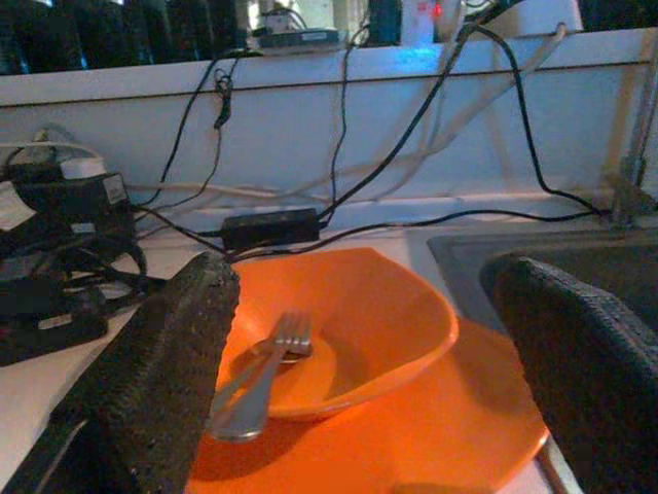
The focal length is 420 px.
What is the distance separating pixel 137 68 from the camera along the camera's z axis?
52.6cm

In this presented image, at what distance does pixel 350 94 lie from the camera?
52.6 centimetres

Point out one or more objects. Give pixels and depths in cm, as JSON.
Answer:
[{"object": "orange bowl", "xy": [350, 324], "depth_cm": 32.5}, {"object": "fork", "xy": [254, 397], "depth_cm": 19.0}]

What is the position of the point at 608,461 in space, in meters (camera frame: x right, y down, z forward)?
(0.043, 0.034, 0.065)

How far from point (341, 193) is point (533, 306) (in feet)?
1.629

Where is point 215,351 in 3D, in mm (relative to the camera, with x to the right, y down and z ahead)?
(-25, 22, 86)

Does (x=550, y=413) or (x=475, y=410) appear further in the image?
(x=475, y=410)

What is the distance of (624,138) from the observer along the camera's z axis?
1.754ft

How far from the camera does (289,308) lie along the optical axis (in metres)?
0.342

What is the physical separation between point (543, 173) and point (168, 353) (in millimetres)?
593

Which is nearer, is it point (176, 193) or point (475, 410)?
point (475, 410)

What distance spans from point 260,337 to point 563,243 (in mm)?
399

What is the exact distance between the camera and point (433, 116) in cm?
53.0

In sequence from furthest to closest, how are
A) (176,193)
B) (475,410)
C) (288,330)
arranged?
1. (176,193)
2. (288,330)
3. (475,410)

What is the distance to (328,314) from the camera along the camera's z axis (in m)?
0.338

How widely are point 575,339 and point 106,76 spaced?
2.030 feet

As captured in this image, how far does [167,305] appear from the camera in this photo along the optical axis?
75 mm

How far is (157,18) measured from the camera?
568 millimetres
